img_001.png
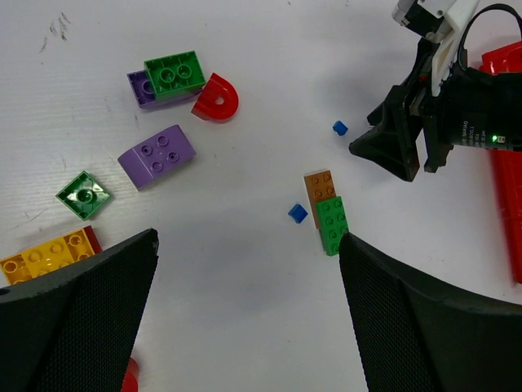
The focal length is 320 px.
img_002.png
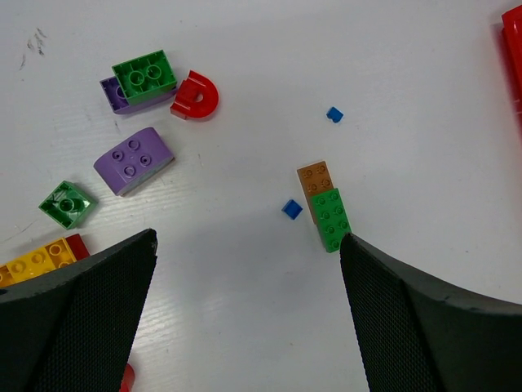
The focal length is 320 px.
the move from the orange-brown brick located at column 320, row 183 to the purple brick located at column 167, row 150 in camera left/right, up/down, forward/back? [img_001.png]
15.0 centimeters left, 2.4 centimeters up and 9.4 centimeters back
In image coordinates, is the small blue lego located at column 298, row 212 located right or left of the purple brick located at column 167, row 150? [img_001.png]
right
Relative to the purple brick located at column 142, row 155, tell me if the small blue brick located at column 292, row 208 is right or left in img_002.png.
right
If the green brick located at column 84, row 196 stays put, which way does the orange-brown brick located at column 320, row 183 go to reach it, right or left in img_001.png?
left
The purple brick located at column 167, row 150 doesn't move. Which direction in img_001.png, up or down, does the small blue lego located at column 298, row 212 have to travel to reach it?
up
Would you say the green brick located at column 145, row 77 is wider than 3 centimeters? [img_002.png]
yes
